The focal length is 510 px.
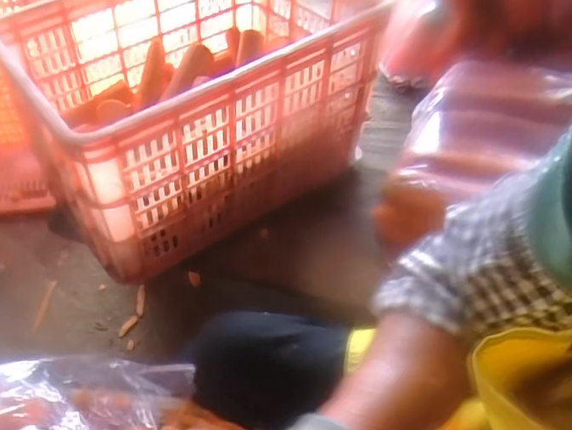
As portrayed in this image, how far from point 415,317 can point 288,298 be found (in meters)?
0.763

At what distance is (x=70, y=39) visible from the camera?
76.8 centimetres

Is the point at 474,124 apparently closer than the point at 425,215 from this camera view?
No

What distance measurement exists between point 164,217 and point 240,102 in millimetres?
191

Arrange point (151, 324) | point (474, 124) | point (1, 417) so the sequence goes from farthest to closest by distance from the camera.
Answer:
point (151, 324) → point (474, 124) → point (1, 417)

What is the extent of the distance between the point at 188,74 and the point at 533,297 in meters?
0.732

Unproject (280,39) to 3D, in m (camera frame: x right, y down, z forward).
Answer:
(-0.018, -0.300, 0.928)

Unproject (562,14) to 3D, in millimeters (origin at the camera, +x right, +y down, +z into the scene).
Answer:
(401, -296, 888)

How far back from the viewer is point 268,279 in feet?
3.461

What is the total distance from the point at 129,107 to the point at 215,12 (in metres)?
0.235

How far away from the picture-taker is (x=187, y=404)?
1.790 feet

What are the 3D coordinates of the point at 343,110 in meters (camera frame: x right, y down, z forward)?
(0.079, -0.155, 0.820)

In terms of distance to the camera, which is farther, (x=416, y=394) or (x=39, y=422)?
(x=39, y=422)

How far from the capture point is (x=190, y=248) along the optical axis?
31.14 inches

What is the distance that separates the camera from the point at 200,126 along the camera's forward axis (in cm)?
63.3

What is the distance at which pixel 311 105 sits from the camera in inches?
30.02

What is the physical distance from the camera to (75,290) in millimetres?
983

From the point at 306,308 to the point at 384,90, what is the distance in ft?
1.567

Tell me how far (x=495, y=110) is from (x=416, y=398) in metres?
0.498

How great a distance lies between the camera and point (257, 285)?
1.052 metres

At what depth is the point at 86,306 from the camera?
0.965 metres

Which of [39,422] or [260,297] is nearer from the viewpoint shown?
[39,422]

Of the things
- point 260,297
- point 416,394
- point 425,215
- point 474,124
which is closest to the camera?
point 416,394
